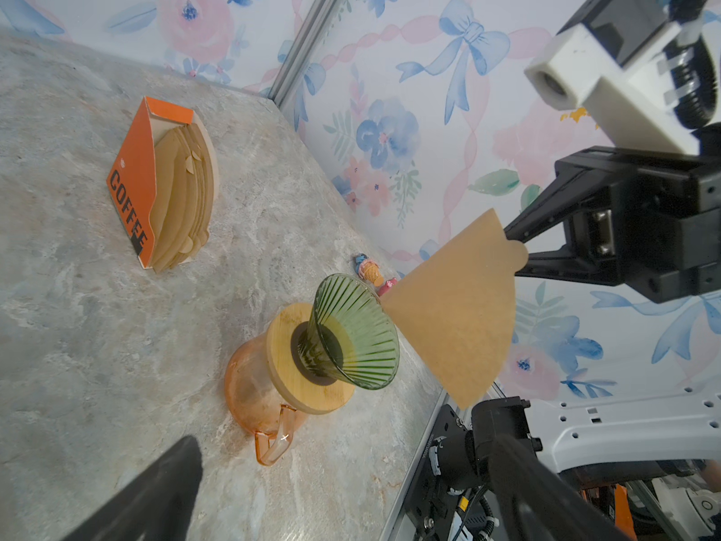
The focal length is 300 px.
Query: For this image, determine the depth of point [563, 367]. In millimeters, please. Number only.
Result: 633
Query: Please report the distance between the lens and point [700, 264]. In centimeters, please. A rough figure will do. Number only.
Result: 16
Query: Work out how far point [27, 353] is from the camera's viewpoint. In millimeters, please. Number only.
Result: 224
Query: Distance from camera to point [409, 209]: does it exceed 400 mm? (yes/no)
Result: yes
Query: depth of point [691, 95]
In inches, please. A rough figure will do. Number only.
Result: 7
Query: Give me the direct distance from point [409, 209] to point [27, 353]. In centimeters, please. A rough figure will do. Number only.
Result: 63
